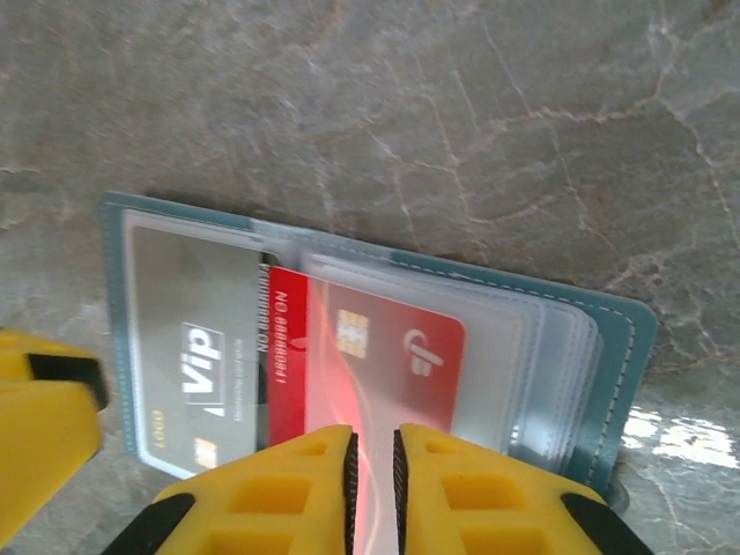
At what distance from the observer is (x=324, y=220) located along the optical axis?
12.1 centimetres

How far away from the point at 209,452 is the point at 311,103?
11.6 cm

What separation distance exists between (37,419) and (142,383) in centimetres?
7.1

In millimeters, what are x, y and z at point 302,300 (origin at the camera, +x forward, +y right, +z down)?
(116, -18, 7)

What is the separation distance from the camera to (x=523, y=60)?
91mm

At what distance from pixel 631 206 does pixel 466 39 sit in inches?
1.90

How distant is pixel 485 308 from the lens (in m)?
0.096

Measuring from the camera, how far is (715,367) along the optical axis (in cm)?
9.0

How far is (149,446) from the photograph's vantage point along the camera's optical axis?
6.43 inches

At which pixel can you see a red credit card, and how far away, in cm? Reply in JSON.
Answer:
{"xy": [382, 359], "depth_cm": 10.8}

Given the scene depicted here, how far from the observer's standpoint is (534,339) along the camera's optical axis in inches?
3.68

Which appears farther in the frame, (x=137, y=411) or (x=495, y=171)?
(x=137, y=411)

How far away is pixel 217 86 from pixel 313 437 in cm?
9.8

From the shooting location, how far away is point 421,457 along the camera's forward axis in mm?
74

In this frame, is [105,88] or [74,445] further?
[105,88]

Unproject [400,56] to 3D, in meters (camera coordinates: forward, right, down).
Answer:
(0.101, 0.006, -0.049)

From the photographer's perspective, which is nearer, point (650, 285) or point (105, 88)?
point (650, 285)

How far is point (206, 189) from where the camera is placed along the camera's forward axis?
13.6cm
